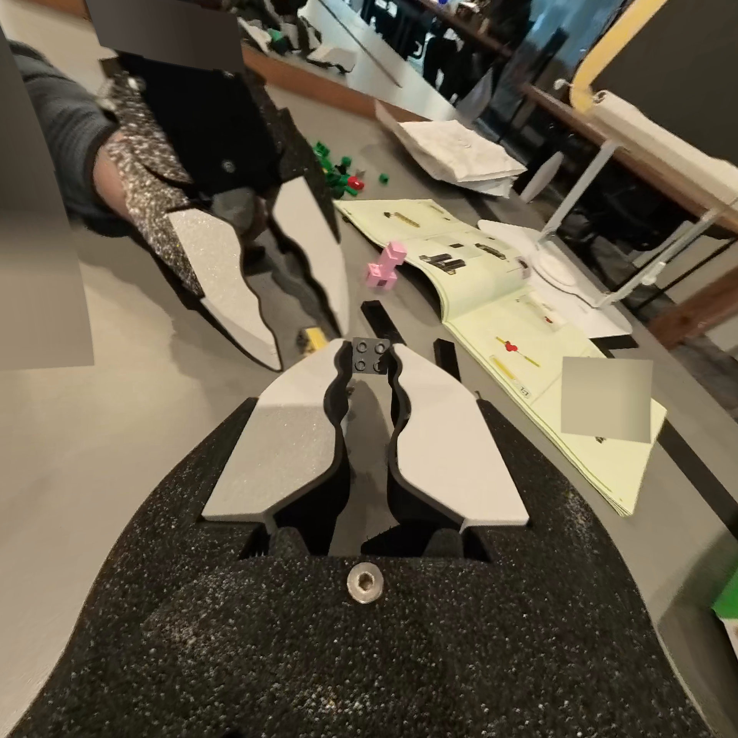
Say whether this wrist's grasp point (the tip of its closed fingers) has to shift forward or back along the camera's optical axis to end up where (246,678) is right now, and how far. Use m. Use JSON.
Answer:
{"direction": "back", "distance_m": 0.103}

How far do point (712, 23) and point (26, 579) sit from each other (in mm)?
632

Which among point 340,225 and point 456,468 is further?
point 340,225

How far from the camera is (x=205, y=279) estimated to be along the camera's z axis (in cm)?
15.6

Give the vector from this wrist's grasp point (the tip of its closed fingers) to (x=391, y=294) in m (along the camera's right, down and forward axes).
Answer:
(0.020, -0.058, 0.139)

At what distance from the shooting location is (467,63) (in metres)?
2.78

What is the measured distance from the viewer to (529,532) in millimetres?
61

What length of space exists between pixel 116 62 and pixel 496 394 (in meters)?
0.29

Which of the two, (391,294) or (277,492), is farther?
(391,294)

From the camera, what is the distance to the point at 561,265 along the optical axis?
44.8 cm

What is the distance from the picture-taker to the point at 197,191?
155mm

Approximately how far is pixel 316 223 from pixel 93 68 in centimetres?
36.7

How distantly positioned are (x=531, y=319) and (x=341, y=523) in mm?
297

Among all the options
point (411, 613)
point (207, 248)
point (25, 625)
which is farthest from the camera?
point (207, 248)

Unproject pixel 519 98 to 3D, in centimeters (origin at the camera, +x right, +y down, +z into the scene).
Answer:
(188.2, -338.2, 387.2)

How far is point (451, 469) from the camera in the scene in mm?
72

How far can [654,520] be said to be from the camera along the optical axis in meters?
0.24

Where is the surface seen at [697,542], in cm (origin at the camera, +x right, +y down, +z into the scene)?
(25.5, 13.5, 24.0)

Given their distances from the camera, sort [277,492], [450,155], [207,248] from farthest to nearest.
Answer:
[450,155], [207,248], [277,492]

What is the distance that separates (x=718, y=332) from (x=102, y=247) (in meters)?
3.98

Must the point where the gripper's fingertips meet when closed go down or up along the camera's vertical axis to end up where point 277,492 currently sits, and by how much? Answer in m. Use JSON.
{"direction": "down", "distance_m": 0.036}

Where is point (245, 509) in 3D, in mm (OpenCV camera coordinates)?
(-26, 29, 64)

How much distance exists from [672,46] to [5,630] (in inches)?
24.91

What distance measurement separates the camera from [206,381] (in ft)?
0.57

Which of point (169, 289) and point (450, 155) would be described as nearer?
point (169, 289)

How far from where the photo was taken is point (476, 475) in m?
0.07

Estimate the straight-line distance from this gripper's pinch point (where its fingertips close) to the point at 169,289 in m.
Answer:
0.15
